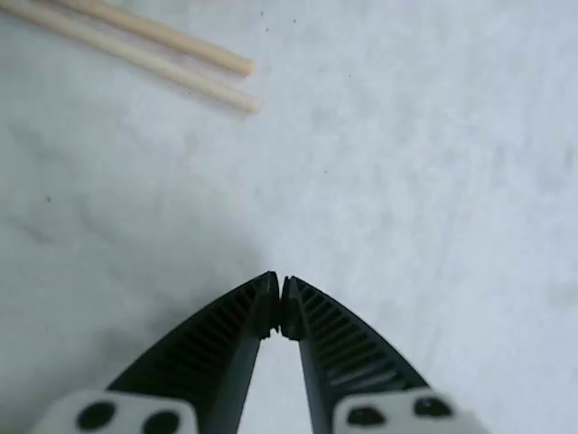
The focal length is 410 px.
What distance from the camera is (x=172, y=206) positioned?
0.157 meters

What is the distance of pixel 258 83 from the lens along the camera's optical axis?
169 millimetres

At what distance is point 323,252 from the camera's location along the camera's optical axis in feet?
0.553

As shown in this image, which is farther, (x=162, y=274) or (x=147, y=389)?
(x=162, y=274)

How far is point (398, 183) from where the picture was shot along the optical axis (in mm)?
180

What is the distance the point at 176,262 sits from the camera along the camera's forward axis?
15.6 centimetres

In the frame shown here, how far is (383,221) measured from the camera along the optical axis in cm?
17.5

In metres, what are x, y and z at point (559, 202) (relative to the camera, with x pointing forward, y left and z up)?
(0.202, -0.129, 0.007)

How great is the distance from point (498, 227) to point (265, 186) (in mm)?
111

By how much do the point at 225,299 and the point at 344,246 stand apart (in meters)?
0.069

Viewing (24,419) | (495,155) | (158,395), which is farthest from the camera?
(495,155)

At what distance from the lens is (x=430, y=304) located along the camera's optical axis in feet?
0.584

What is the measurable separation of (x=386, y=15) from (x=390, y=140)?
0.186ft

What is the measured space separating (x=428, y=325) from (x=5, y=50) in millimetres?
196

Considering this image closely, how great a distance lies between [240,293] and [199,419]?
46 mm

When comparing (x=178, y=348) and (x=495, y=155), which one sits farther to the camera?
(x=495, y=155)

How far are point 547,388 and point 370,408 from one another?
15.9 cm

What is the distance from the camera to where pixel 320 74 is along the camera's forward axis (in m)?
0.177

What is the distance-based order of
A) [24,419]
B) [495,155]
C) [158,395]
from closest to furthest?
[158,395]
[24,419]
[495,155]

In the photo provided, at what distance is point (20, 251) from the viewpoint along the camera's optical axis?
143 mm

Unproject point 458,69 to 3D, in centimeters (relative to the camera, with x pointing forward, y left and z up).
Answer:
(19.2, -7.5, 6.9)

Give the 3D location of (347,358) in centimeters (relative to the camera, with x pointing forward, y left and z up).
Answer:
(9.3, -1.1, -3.2)

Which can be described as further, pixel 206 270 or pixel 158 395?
pixel 206 270
